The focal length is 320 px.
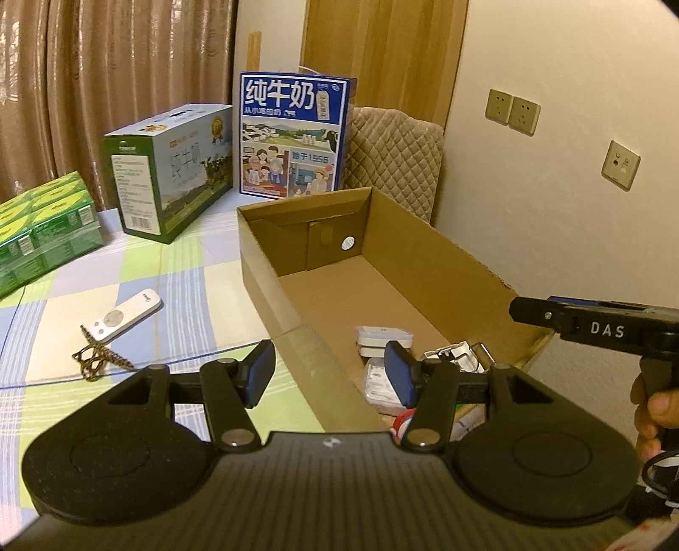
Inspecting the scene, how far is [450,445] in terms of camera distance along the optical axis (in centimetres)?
5.6

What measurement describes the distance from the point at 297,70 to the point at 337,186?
29.8 cm

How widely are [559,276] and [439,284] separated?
0.522 meters

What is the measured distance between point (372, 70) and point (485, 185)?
1.485 feet

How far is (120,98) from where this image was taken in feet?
3.300

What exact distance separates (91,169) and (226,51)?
0.806 m

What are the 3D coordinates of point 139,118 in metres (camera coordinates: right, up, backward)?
(-0.848, 0.673, -1.095)

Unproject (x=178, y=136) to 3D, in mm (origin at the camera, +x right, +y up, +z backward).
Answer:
(-260, 226, -457)

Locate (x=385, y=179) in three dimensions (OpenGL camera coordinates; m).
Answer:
(0.144, 0.245, -0.819)

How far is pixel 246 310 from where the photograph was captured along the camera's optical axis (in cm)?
42.1

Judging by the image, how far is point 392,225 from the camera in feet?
1.499

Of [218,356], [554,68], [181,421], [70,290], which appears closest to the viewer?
[181,421]

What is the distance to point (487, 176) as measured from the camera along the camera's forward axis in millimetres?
812

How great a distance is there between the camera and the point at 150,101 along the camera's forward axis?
1.091m

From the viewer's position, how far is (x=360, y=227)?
1.664 feet

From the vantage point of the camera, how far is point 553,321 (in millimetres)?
172

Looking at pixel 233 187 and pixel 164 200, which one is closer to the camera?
pixel 164 200

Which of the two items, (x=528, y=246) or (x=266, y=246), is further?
(x=528, y=246)

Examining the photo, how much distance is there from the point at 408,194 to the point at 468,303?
1.893 feet

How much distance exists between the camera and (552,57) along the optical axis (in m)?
0.500

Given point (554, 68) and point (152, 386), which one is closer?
point (152, 386)

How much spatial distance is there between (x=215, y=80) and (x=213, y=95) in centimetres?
7.6

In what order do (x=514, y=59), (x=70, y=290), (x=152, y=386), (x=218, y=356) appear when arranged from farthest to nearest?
(x=514, y=59) → (x=70, y=290) → (x=218, y=356) → (x=152, y=386)
